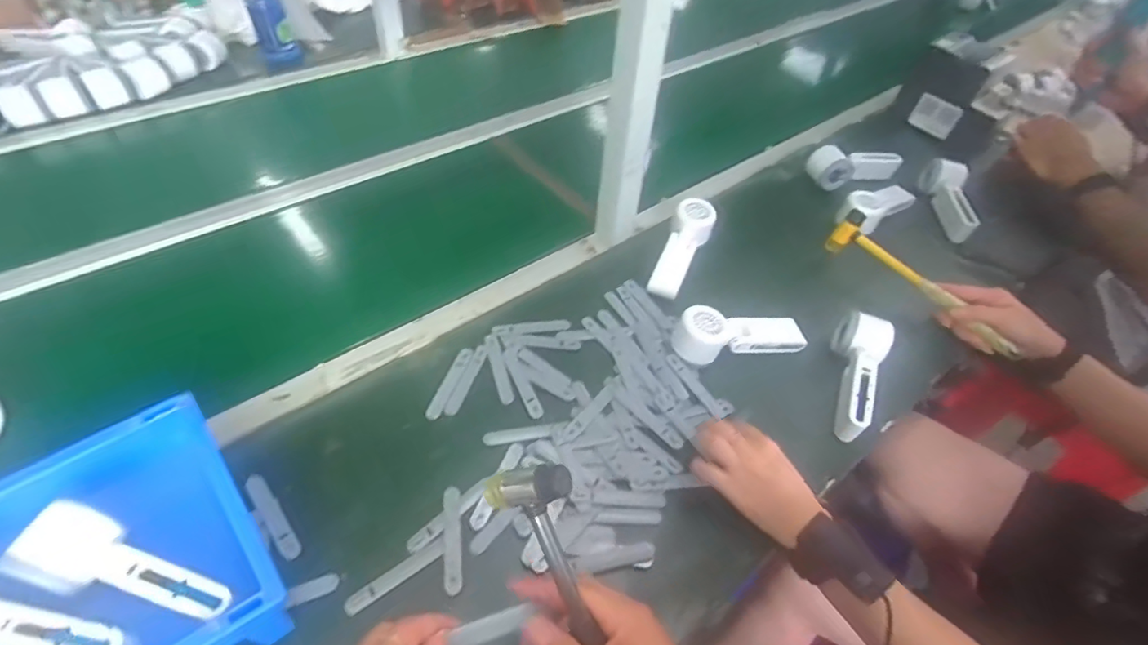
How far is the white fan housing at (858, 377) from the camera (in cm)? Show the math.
Edges: (874, 315), (839, 440)
True span ≈ 14.8 cm
Span in the image = √((874 − 839)² + (440 − 315)²) = 130 px
Focal length ≈ 550 px
Distance = focal length × true span ÷ span in the image = 550 × 14.8 ÷ 130 = 62.6 cm
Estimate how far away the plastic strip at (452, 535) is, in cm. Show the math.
Edges: (451, 486), (453, 596)
True span ≈ 9.9 cm
Span in the image = √((453 − 451)² + (596 − 486)²) = 110 px
Distance = focal length × true span ÷ span in the image = 550 × 9.9 ÷ 110 = 49.5 cm
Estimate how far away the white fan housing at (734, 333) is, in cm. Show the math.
Edges: (672, 329), (803, 349)
True span ≈ 15.6 cm
Span in the image = √((803 − 672)² + (349 − 329)²) = 133 px
Distance = focal length × true span ÷ span in the image = 550 × 15.6 ÷ 133 = 64.5 cm
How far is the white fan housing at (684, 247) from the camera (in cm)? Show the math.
Edges: (701, 198), (664, 297)
True span ≈ 14.4 cm
Span in the image = √((701 − 664)² + (297 − 198)²) = 106 px
Distance = focal length × true span ÷ span in the image = 550 × 14.4 ÷ 106 = 74.7 cm
